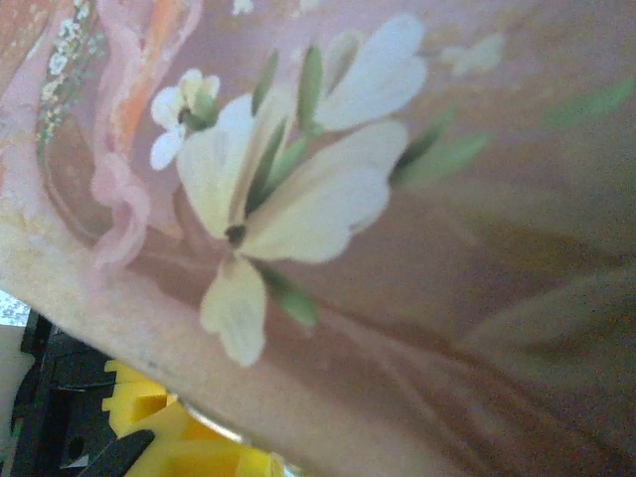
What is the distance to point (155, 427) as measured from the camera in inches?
2.56

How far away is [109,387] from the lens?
116mm

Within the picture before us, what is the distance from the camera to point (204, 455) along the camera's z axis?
0.057 m

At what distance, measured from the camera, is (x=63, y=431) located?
116mm

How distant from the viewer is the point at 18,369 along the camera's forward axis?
12.4cm

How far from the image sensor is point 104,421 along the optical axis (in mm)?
112

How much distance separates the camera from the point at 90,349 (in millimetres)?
120

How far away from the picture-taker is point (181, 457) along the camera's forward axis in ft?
0.186
